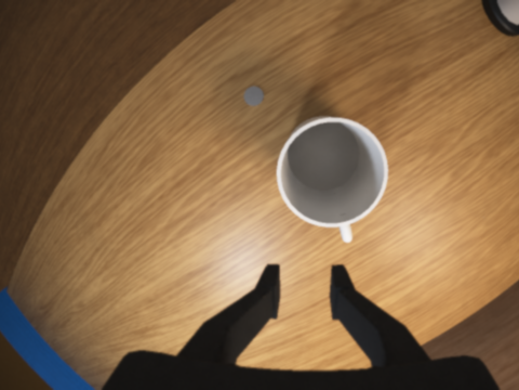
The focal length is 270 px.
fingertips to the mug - 210 millimetres
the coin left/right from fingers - left: 62 millimetres
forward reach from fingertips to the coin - 205 millimetres
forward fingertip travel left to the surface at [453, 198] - 215 millimetres
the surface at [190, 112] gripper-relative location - left: 142 millimetres, up: 90 millimetres, forward: 206 millimetres
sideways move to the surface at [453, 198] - right: 205 millimetres
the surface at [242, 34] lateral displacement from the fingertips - left: 75 millimetres
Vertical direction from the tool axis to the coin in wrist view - up
